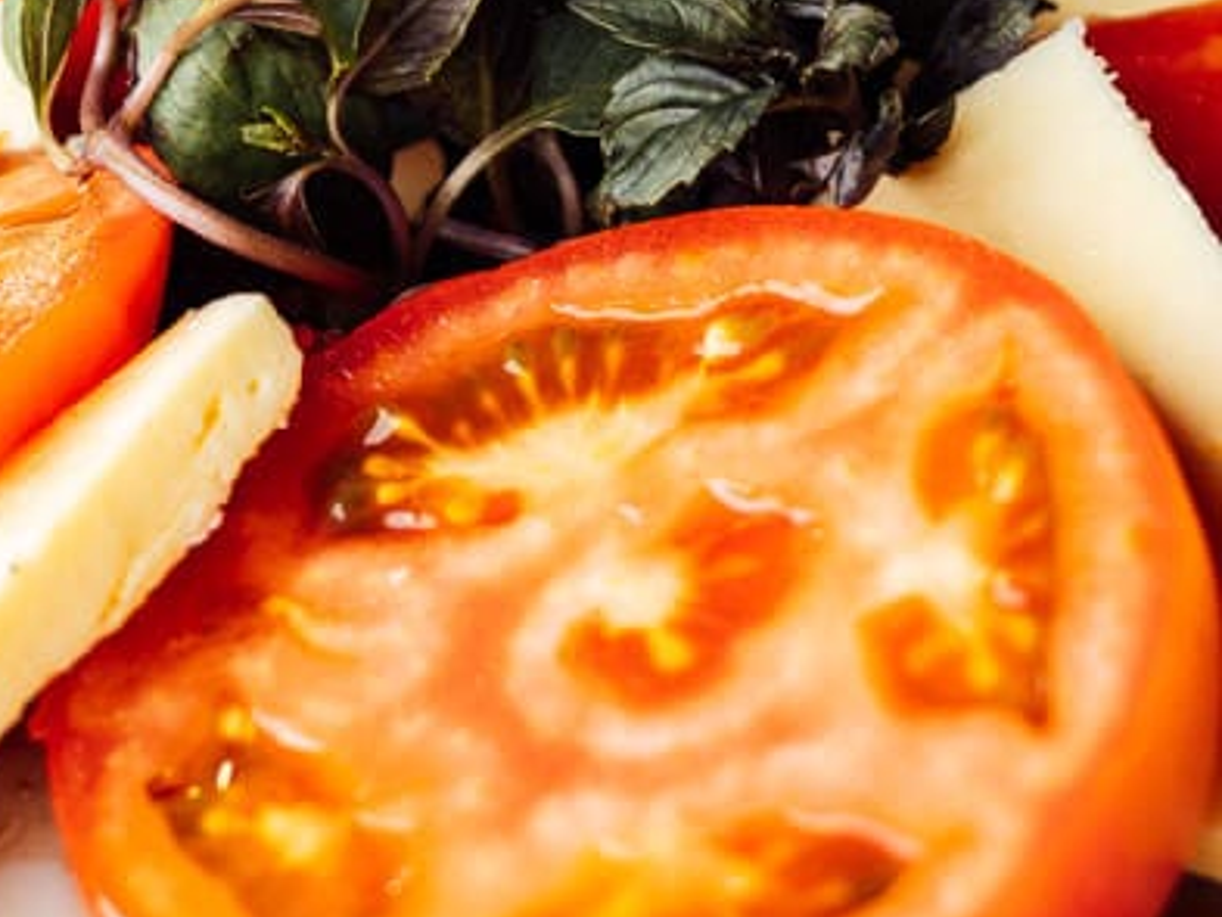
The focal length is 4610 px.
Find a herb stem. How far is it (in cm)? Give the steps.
Position in the image: (219, 219)
Endpoints: (79, 144), (371, 296)
Span in pixels = √((371 - 79)² + (296 - 144)²) = 329 px
True span ≈ 2.4 cm
Depth = focal length · true span / span in pixels = 4610 · 2.4 / 329 = 33.6 cm
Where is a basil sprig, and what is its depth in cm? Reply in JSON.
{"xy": [499, 7], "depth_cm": 34.7}
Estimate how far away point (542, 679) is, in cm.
30.7
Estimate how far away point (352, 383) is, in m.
0.329
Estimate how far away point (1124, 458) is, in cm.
30.6
